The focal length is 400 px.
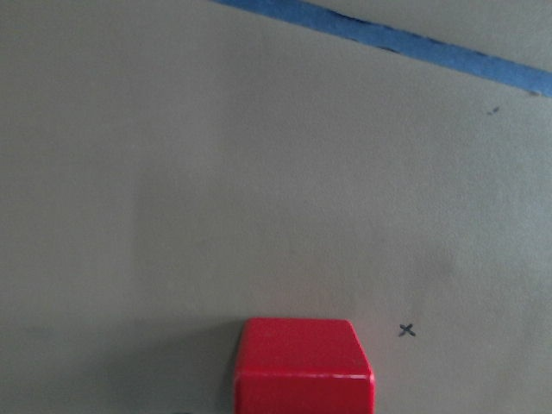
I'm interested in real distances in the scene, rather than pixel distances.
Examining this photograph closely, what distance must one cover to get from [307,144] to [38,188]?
12.1cm

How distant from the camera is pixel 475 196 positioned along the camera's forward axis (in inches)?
7.10

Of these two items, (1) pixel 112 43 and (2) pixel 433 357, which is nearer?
(1) pixel 112 43

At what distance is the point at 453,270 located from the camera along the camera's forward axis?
18.5 cm

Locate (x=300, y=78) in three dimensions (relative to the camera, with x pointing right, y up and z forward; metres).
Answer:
(0.010, 0.055, 0.173)

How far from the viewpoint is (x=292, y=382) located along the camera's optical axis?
0.134 metres

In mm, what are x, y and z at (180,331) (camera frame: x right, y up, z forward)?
(-45, -59, 187)

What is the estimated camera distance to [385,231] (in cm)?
18.2

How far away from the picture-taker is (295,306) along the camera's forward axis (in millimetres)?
187

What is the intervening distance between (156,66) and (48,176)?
6.8cm

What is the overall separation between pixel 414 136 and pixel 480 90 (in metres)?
0.035

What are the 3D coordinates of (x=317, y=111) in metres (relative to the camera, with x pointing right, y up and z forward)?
(0.018, 0.041, 0.175)

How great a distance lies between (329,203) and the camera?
18.0 centimetres

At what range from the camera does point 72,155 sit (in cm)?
17.6

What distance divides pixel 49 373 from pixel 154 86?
0.143 meters

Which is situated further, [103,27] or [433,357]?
[433,357]

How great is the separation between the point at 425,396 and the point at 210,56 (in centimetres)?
18.7

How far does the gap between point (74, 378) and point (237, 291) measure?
8.8cm

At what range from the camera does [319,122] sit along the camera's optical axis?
0.176m

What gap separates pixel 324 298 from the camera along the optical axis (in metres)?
0.186
